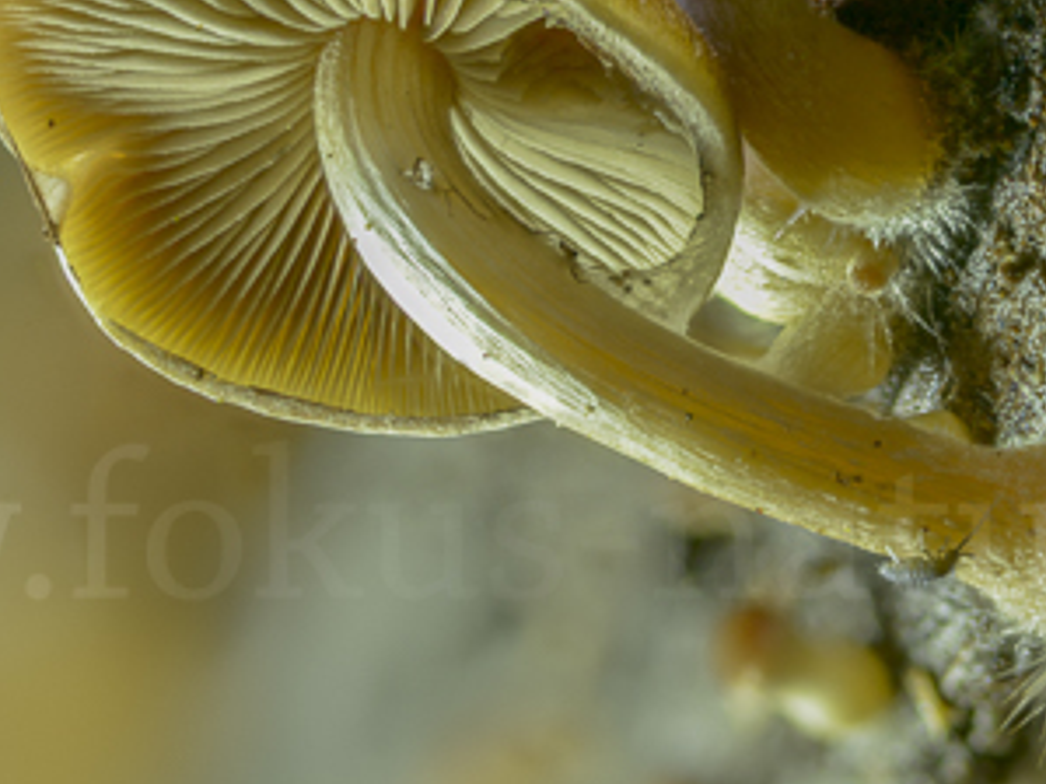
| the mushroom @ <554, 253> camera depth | 1.7 inches |
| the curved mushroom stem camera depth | 1.7 inches |
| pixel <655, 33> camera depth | 1.5 inches |
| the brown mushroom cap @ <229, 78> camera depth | 1.8 inches |
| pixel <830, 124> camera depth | 1.8 inches |
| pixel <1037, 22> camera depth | 1.8 inches |
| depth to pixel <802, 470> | 1.7 inches |
